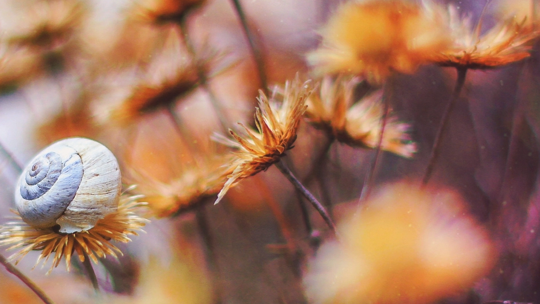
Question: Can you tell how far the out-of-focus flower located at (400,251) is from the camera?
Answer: It's roughly 9 centimeters from the lens.

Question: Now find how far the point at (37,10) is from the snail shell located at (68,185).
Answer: Straight line: 3 centimeters.

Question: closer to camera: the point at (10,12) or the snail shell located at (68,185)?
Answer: That would be the snail shell located at (68,185).

